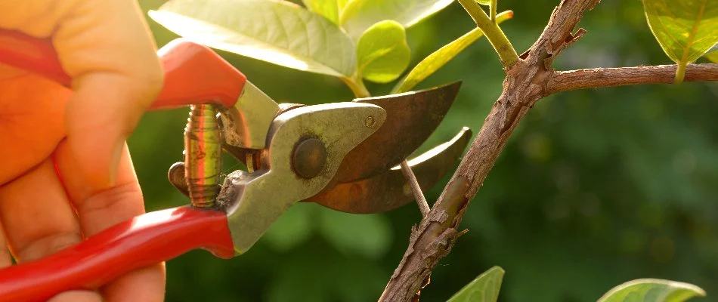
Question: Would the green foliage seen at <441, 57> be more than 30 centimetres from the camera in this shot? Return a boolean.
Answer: true

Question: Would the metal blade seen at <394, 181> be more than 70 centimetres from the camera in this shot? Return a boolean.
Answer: false

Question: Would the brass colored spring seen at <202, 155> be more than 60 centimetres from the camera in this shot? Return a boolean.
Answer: false

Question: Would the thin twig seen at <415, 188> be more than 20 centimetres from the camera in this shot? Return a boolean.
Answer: true

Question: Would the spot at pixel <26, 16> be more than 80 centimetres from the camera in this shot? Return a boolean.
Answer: false

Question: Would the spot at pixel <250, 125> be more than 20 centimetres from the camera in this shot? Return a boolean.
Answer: true

